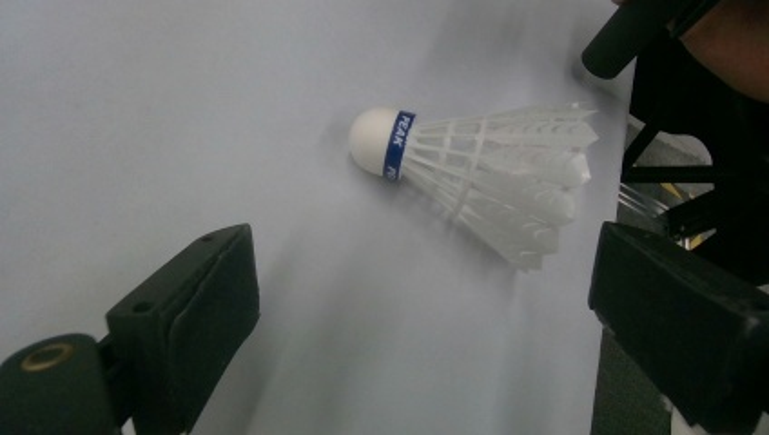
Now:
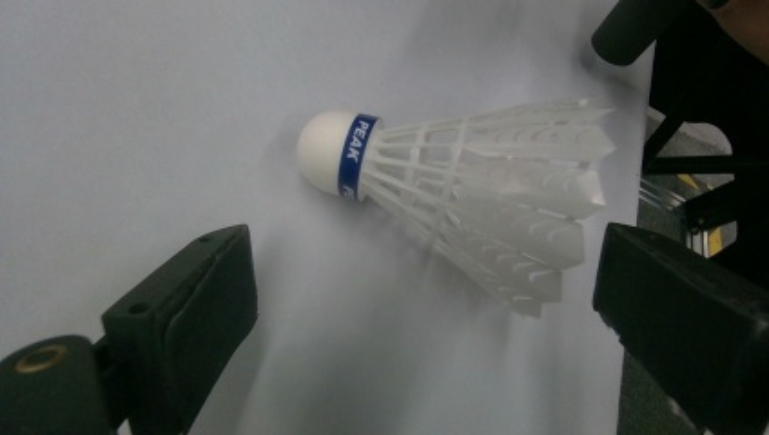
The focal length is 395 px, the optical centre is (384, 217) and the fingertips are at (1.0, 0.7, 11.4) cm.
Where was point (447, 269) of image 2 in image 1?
[464, 237]
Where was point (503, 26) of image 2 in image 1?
[507, 40]
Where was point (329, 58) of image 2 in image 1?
[366, 65]
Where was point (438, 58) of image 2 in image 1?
[454, 67]
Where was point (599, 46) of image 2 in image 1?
[587, 61]
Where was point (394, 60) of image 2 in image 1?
[419, 68]
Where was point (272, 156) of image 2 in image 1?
[324, 143]
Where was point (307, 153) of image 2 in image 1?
[359, 139]
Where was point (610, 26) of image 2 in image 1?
[596, 45]
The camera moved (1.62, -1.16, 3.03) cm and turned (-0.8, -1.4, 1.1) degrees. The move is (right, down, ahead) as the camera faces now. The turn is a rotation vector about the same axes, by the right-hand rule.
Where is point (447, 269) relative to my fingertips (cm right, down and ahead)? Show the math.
Same point in image 1: (464, 237)
Lens distortion: small
Without the rotation = (464, 237) rotated by (0.8, 1.4, -1.1) degrees = (474, 230)
Disparity in y = 230 - 269 = -39 px
Pixels from centre = 230 - 217 = 13 px
Depth = (focal length * move down - pixels from centre * move ahead) / disparity = (395 * (-1.16) - 13 * 3.03) / (-39) = (-458.2 - 39.39) / (-39) = -497.59 / (-39) = 12.8 cm
Right of the camera = (x - centre x) * depth / focal length = (447 - 384) * 12.8 / 395 = 2.0 cm
Down from the camera = (y - centre y) * depth / focal length = (269 - 217) * 12.8 / 395 = 1.7 cm
Offset = (right, down, depth) - fingertips = (2.0, 1.7, 12.8) - (1.0, 0.7, 11.4) = (1.0, 1.0, 1.4) cm
Between the fingers? maybe
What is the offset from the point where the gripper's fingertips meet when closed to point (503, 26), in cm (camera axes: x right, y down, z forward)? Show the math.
Same point in image 1: (507, 40)
Lens distortion: small
Without the rotation = (507, 40) rotated by (0.8, 1.4, -1.1) degrees = (515, 29)
Disparity in x = 515 - 503 = 12 px
Pixels from centre = 515 - 384 = 131 px
Depth = (focal length * move right - pixels from centre * move ahead) / disparity = (395 * 1.62 - 131 * 3.03) / 12 = (639.9 - 396.93) / 12 = 242.97 / 12 = 20.2 cm
Right of the camera = (x - centre x) * depth / focal length = (503 - 384) * 20.2 / 395 = 6.1 cm
Down from the camera = (y - centre y) * depth / focal length = (26 - 217) * 20.2 / 395 = -9.8 cm
Offset = (right, down, depth) - fingertips = (6.1, -9.8, 20.2) - (1.0, 0.7, 11.4) = (5.1, -10.5, 8.8) cm
Between the fingers? no
